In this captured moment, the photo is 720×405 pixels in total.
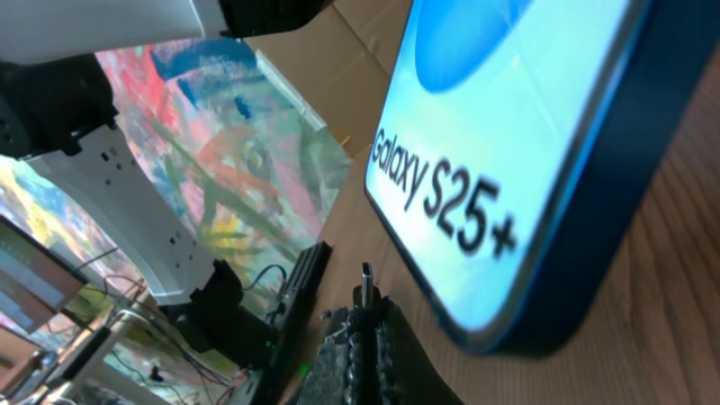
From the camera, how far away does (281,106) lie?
931mm

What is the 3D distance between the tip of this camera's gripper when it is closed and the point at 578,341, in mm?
237

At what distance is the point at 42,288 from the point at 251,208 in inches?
45.05

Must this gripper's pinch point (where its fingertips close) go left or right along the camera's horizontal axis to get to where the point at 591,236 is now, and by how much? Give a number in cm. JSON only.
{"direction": "right", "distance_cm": 1.9}

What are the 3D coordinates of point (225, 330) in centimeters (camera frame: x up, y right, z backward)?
(-15.6, -15.8, -43.9)

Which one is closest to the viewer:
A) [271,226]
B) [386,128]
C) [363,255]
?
[386,128]

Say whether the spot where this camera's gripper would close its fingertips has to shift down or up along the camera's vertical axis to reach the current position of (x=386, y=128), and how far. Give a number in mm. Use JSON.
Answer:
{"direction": "up", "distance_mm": 53}

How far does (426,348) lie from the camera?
34.4 cm

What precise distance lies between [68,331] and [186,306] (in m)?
2.26

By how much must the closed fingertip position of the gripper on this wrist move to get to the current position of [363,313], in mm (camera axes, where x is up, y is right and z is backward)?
(9, 2, 10)

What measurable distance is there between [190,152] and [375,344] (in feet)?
3.84

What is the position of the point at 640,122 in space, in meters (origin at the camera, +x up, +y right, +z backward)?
(0.006, 0.021, -0.027)

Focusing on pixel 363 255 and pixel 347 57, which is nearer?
pixel 363 255

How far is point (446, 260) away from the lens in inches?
1.76

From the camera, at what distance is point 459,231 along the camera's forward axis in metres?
0.04

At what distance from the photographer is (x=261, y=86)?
910 mm

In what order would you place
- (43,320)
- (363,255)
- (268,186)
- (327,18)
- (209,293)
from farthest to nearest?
1. (43,320)
2. (268,186)
3. (327,18)
4. (363,255)
5. (209,293)

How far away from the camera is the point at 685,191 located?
28.2 cm

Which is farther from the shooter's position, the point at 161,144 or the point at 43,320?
the point at 43,320

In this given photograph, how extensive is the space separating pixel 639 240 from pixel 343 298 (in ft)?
1.12

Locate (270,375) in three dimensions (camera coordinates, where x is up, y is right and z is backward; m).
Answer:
(-0.217, -0.107, -0.452)

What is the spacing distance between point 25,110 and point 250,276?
4.082ft

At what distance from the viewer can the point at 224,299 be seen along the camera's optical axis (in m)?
0.44

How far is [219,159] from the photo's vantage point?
3.609 ft

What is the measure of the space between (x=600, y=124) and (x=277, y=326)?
20.90 inches

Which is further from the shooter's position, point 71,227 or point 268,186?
point 71,227

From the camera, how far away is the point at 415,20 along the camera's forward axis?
0.09m
